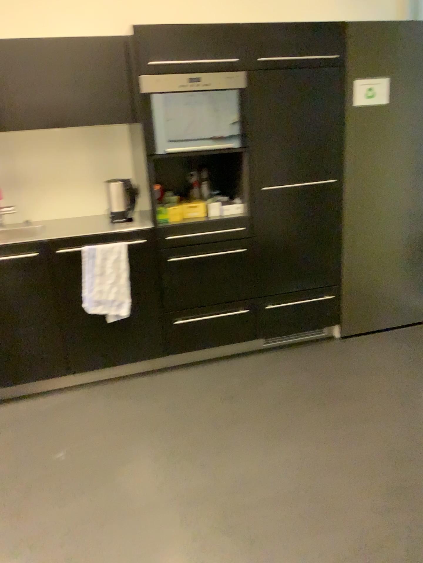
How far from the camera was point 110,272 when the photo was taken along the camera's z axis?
2521 mm

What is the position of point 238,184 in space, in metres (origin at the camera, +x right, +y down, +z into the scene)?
(0.16, -0.52, 2.67)

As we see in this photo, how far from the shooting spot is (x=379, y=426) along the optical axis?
7.23 feet

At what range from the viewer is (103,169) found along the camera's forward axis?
2.98 metres

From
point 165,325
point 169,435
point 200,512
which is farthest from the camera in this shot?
point 165,325

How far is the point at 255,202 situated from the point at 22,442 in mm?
1749

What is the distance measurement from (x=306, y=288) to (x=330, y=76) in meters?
1.24

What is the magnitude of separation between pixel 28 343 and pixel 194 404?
0.95 meters

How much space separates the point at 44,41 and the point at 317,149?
157 cm

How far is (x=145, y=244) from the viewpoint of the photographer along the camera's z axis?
2578 mm

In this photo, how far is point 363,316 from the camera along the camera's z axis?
3.15 m

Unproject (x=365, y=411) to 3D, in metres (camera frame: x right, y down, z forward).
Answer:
(0.77, 0.67, 2.33)

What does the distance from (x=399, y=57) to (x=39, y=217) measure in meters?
2.34

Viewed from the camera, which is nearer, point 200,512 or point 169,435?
point 200,512

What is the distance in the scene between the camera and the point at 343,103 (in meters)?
2.68

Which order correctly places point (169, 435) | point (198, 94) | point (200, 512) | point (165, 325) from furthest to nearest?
point (165, 325) → point (198, 94) → point (169, 435) → point (200, 512)

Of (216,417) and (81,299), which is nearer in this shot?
(216,417)

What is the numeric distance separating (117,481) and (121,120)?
5.96 ft

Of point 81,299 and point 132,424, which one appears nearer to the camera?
point 132,424

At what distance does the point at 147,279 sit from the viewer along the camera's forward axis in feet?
8.64

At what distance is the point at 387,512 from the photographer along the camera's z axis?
172 cm

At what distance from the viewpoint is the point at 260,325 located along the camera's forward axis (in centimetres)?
294

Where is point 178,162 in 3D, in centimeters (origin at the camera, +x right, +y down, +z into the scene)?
(-21, -75, 314)
